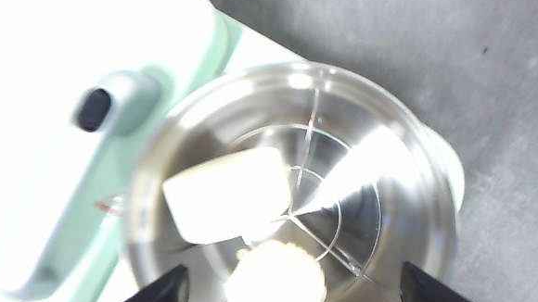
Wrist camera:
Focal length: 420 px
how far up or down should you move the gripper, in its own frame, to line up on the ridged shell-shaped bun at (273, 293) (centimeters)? It's 6.3 centimeters down in the gripper's frame.
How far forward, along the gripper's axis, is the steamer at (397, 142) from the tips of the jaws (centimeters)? 7.7 centimeters from the fingertips.
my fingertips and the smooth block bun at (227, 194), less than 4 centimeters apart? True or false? false
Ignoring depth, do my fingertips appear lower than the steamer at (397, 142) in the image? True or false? True.
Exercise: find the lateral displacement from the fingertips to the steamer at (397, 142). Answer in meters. From here, 0.046 meters right.
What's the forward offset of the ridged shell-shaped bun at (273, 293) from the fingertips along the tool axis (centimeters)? 7.7 centimeters along the approach axis.
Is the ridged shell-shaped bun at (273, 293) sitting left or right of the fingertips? Left, as far as I can tell.
